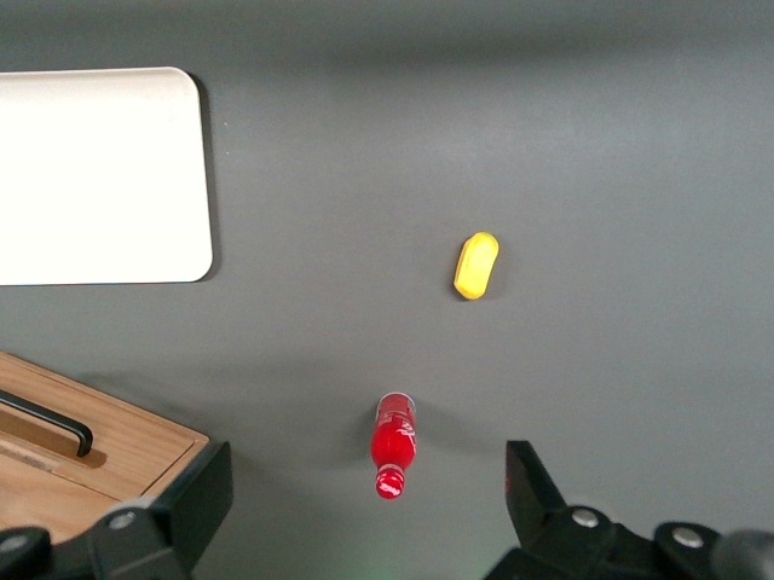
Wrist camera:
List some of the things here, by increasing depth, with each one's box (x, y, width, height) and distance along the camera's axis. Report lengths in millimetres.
red bottle: [371, 393, 45, 107], 522 mm
yellow block: [454, 232, 44, 68], 568 mm
wooden drawer cabinet: [0, 353, 208, 190], 574 mm
white tray: [0, 68, 212, 217], 599 mm

